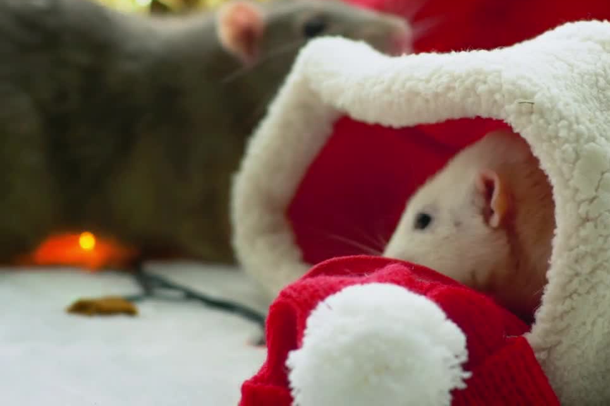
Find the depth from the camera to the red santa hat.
The depth is 13.4 in.
